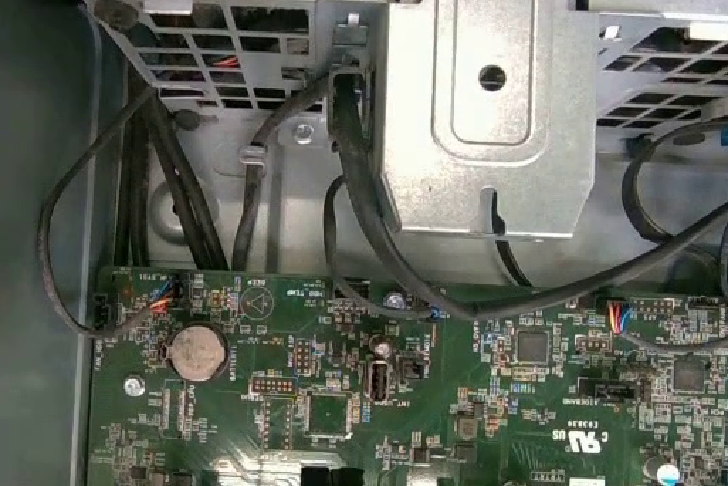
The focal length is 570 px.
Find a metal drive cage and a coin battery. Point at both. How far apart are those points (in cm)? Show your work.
Metal drive cage: at (490, 97), depth ≈ 12.7 cm
Coin battery: at (199, 348), depth ≈ 20.3 cm
Difference in the image plane ≈ 10.4 cm
Depth difference = 20.3 - 12.7 = 7.6 cm
Straight-line distance = sqrt(difference in the image plane^2 + depth difference^2) = sqrt(10.4^2 + 7.6^2) = 12.9 cm
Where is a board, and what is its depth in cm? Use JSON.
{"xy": [317, 409], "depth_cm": 20.7}
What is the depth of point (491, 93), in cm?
12.7
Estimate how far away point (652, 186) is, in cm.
22.2
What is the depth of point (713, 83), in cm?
16.8
